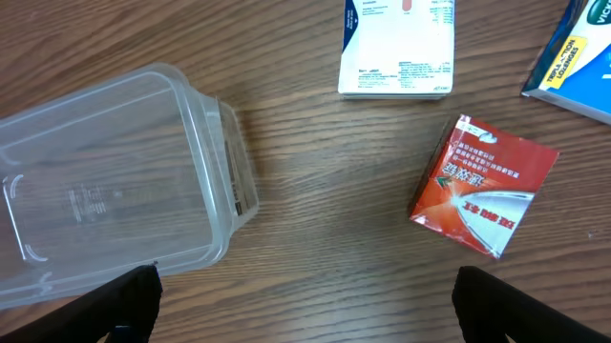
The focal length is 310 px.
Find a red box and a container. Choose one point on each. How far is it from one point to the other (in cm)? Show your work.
Red box: at (491, 166), depth ≈ 21.8 cm
Container: at (130, 191), depth ≈ 32.0 cm
Difference across the image ≈ 31.4 cm
Depth difference = 32.0 − 21.8 = 10.2 cm
Total distance = √(difference across the image² + depth difference²) = √(31.4² + 10.2²) = 33.0 cm
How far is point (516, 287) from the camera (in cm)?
25.0
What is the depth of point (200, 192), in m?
0.30
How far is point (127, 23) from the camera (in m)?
0.31
